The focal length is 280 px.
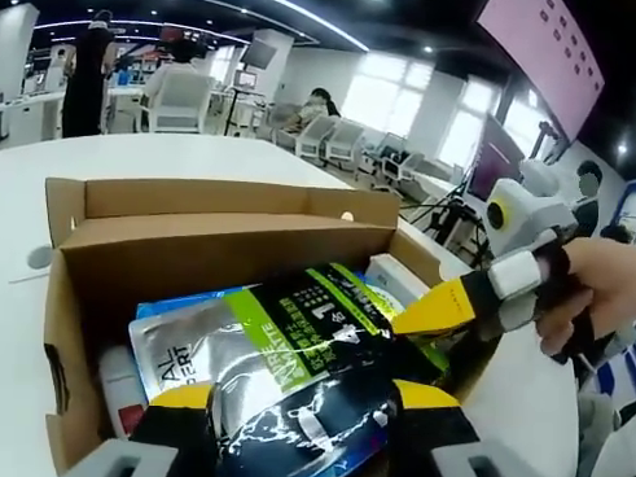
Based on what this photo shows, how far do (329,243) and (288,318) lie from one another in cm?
8.6

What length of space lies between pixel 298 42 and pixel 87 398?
7004mm

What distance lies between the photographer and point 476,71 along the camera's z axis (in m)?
3.412

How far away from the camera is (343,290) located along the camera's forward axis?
0.623 feet

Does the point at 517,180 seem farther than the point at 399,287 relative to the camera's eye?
Yes

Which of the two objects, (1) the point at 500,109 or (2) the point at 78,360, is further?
(1) the point at 500,109

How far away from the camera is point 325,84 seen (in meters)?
5.199

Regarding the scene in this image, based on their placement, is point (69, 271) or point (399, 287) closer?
point (69, 271)

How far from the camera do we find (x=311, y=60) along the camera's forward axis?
5.291m

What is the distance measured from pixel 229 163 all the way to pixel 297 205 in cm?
29.4

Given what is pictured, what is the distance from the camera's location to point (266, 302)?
0.540ft

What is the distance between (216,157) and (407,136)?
4.601m

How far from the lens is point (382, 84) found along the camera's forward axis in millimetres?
4575

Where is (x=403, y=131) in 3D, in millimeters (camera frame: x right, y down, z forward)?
(1551, -1945, 4520)

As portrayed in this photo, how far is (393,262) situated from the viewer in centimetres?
26.5

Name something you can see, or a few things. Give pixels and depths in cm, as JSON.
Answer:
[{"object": "small bottle", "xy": [122, 384], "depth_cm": 10.4}, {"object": "cardboard shoe box", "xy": [193, 254], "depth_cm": 15.2}, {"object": "silver bag", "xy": [180, 358], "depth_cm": 11.5}, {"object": "glossy black-and-green soft pouch", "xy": [297, 364], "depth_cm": 13.1}]

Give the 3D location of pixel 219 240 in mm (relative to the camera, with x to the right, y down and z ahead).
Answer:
(-60, 1, 160)

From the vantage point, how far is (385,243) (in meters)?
0.277
